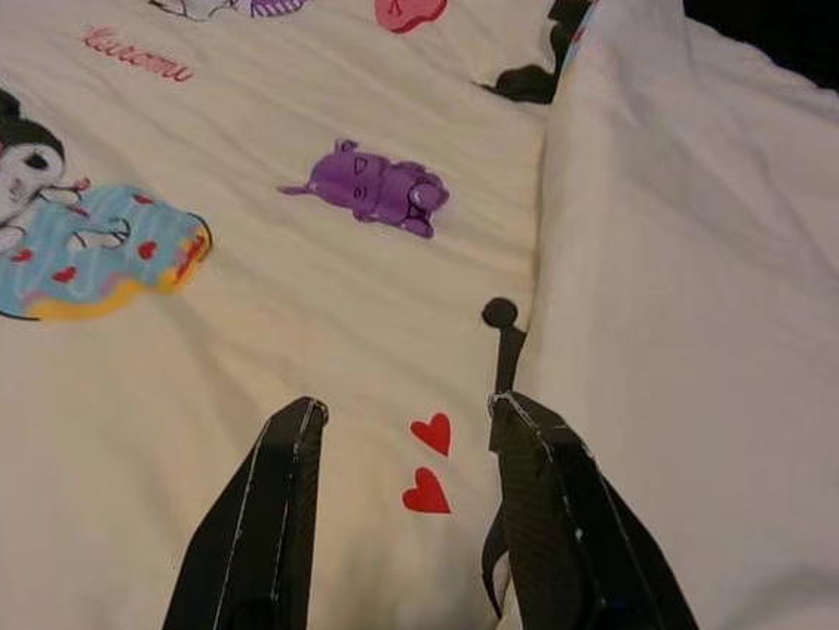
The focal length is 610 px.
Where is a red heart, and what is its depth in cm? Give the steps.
Location: (426, 500)
Edge pixels: (426, 469), (426, 512)
Apparent size = 512 − 469 = 43 px
Real size ≈ 2.0 cm
Distance from the camera = focal length × real size ÷ apparent size = 610 × 2.0 ÷ 43 = 28.4 cm
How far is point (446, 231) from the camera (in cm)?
39.0
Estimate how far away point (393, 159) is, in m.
0.443
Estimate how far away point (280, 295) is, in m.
0.368
